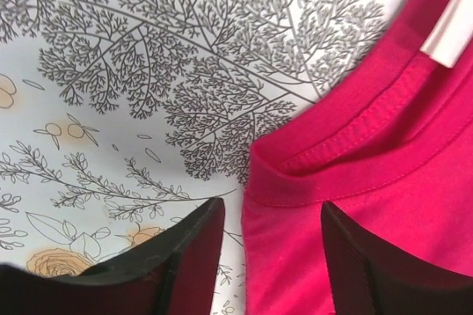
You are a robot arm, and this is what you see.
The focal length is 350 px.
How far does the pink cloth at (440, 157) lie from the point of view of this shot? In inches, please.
The pink cloth at (440, 157) lies at roughly 6.4 inches from the camera.
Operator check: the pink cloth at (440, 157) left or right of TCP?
The pink cloth at (440, 157) lies to the gripper's right.
